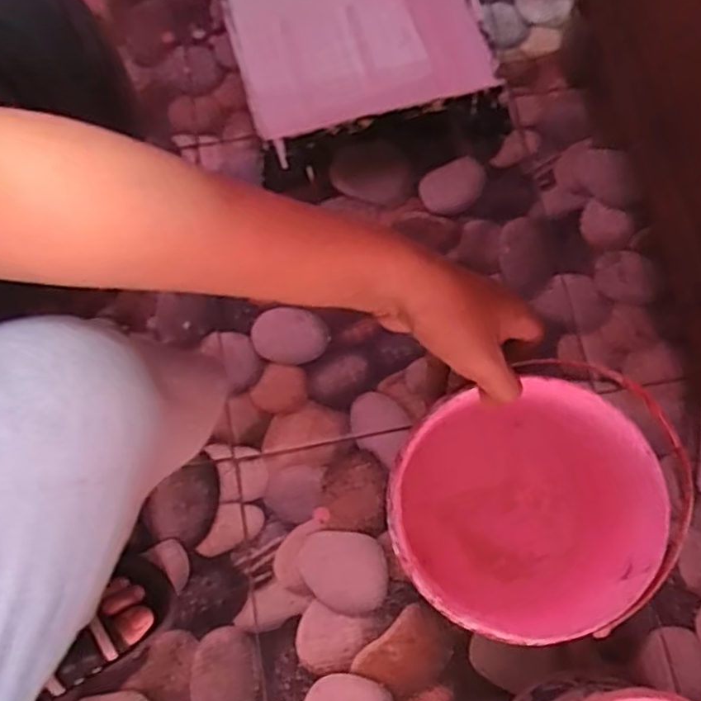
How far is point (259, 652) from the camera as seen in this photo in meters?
0.630

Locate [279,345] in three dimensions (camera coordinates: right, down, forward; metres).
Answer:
(-0.076, -0.001, 0.745)

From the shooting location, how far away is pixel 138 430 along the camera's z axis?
0.364 metres

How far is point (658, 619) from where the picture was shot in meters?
0.594

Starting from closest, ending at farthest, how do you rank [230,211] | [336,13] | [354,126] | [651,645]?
[230,211] < [651,645] < [354,126] < [336,13]

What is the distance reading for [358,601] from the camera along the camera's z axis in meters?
0.634

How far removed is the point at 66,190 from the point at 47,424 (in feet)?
0.370

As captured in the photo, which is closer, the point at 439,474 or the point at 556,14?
the point at 439,474

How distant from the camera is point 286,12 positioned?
0.850m

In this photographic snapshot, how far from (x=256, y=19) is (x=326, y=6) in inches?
3.42

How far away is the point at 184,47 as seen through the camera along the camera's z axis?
910 mm

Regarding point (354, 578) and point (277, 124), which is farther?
point (277, 124)

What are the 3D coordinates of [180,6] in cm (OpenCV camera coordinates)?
(-21.5, -44.2, 92.8)

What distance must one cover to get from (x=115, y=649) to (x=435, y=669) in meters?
0.310

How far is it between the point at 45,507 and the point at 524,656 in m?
0.473

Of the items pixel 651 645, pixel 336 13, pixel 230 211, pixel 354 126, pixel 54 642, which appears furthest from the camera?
pixel 336 13

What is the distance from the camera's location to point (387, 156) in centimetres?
79.8

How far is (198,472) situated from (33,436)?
379mm

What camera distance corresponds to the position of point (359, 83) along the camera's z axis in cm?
82.0

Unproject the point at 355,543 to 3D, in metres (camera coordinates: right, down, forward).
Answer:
(0.007, 0.202, 0.656)

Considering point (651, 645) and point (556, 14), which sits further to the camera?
point (556, 14)

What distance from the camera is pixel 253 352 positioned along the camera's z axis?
746 mm

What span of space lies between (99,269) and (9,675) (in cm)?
22.9
